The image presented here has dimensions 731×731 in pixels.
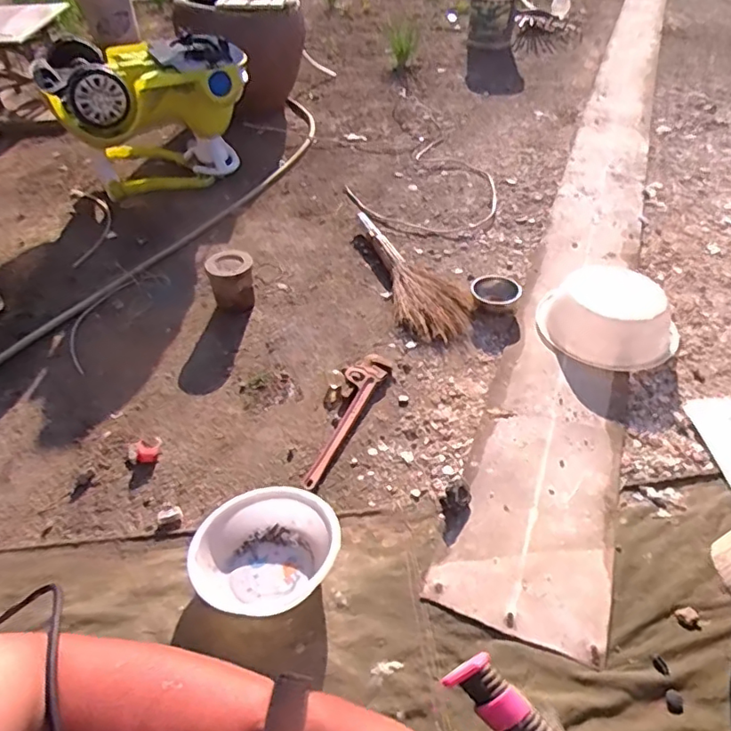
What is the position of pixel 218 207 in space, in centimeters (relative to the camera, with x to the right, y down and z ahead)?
(-54.6, -58.6, 202.6)

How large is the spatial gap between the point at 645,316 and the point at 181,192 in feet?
5.412

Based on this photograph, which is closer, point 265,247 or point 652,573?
point 652,573

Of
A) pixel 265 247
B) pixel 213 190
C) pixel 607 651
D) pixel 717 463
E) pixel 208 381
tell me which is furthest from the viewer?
pixel 213 190

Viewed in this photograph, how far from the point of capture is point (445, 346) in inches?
55.20

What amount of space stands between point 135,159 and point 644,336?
2022mm

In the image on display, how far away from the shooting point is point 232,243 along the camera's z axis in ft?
6.328

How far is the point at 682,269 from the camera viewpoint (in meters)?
1.580

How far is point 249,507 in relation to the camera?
1043mm

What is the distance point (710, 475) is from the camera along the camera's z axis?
43.28 inches

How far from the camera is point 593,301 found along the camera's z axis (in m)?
1.319

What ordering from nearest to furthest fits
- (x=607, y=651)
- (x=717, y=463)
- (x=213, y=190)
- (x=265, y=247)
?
1. (x=607, y=651)
2. (x=717, y=463)
3. (x=265, y=247)
4. (x=213, y=190)

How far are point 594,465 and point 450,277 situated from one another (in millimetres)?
712

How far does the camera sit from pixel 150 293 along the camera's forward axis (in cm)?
169.9

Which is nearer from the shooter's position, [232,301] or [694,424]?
[694,424]

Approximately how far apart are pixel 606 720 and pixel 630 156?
6.359 feet

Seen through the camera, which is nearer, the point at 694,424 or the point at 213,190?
the point at 694,424

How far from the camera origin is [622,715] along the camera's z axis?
31.21 inches

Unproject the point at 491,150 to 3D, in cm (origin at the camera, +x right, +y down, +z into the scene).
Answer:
(49.3, -84.1, 213.7)

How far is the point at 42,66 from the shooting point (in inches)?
73.87

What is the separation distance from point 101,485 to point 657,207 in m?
1.831

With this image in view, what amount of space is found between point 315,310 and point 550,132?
1.380m

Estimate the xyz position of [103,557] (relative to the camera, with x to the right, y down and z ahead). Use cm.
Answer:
(-49.9, 36.5, 104.0)
